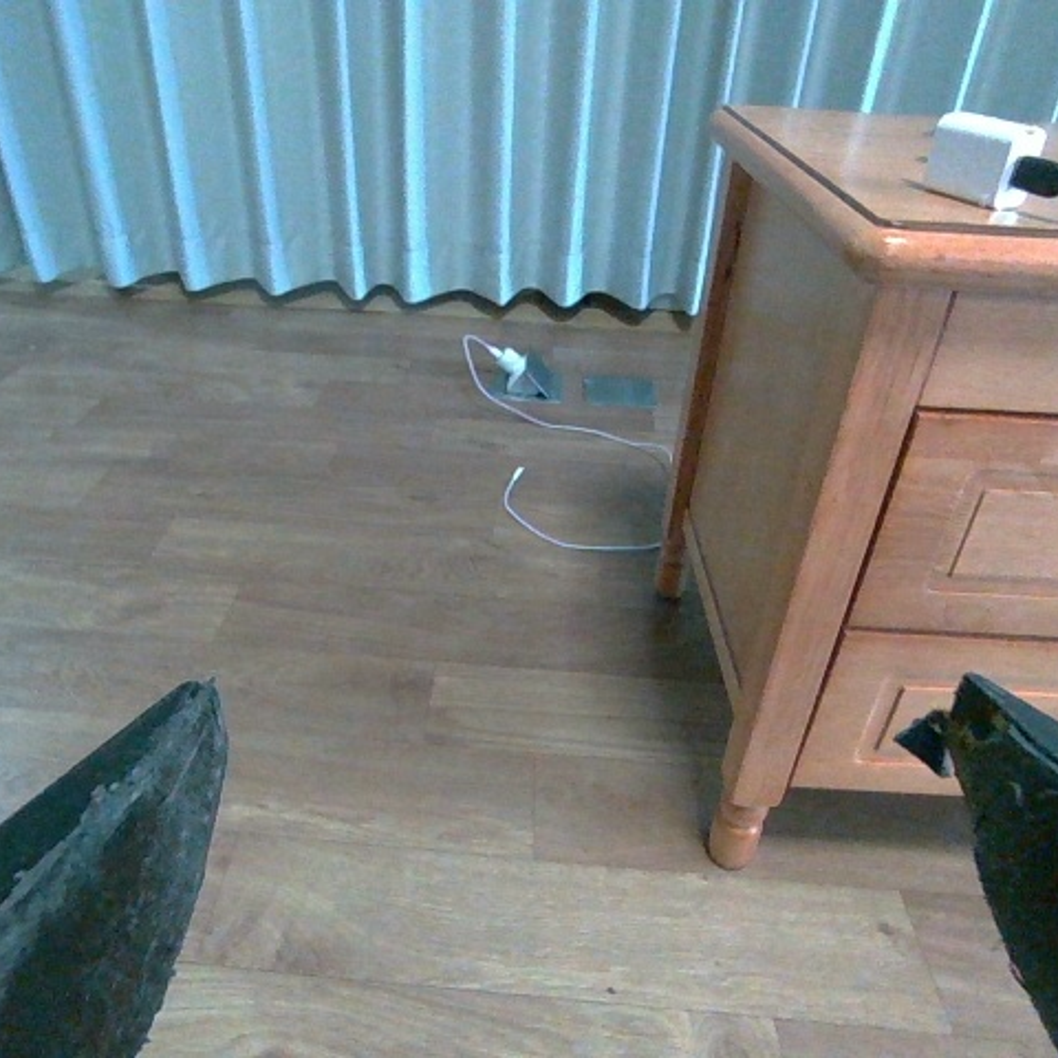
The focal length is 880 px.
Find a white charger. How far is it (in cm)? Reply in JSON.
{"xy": [975, 153], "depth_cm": 43.8}
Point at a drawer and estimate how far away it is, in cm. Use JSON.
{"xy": [1028, 527], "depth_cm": 50.1}
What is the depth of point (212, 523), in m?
1.13
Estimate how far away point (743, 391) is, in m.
0.69
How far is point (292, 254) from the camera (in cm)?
179.8
